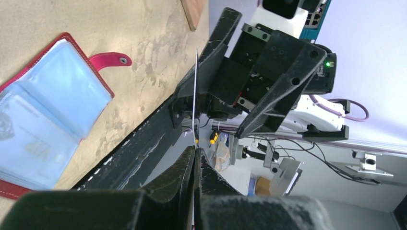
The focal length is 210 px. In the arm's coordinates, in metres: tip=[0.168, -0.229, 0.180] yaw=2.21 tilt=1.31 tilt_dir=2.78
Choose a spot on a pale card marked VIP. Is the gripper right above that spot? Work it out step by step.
Pale card marked VIP: at (40, 153)
Spot straight below the gripper: (31, 126)
Offset right in the picture ≈ 0.003 m
Offset up in the picture ≈ -0.030 m
Picture right, in the arm's axes = (cos(yaw), sin(yaw)) = (cos(2.21), sin(2.21)) = (-0.597, 0.803)
Picture up, in the arm's axes = (-sin(yaw), cos(yaw)) = (-0.803, -0.597)
Move = offset right × picture right + offset up × picture up = 0.003 × (-0.597, 0.803) + (-0.030) × (-0.803, -0.597) = (0.022, 0.020) m
New position = tip + move = (0.168, -0.229) + (0.022, 0.020) = (0.190, -0.209) m
Distance to move = √(0.022² + 0.020²) = 0.030 m
Lined up (within 0.02 m)? 0.030 ≥ 0.02, so no
